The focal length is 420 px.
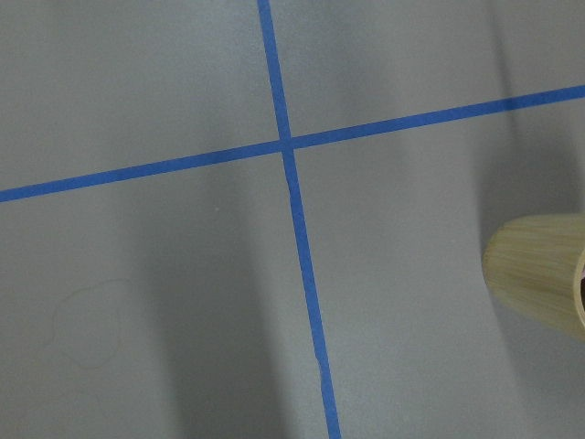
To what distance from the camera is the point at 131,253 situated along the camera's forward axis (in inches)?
14.43

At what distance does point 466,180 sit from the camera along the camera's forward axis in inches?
13.74

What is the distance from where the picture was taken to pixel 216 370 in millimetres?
362

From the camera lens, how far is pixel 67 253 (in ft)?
1.214

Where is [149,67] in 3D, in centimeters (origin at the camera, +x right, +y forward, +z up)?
(-12.5, 36.5, 13.0)

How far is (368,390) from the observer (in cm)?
35.4

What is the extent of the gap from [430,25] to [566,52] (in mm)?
112

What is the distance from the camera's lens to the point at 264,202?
35.9 cm

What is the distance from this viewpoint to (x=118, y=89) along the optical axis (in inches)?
14.44

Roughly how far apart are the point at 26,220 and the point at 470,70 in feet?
1.319

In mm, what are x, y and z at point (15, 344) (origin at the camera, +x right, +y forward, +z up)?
(-247, 373, -112)

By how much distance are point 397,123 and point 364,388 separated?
22.4 cm

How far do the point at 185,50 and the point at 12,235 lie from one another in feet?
0.731

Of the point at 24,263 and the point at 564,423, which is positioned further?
the point at 24,263

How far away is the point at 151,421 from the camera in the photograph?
1.200 feet

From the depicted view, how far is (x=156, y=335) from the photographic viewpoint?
36.5 centimetres

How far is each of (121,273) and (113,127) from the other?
0.126 m

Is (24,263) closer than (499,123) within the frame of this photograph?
No

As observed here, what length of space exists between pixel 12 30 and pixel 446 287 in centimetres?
43.9

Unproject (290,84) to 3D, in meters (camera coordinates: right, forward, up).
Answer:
(-0.003, 0.358, 0.113)
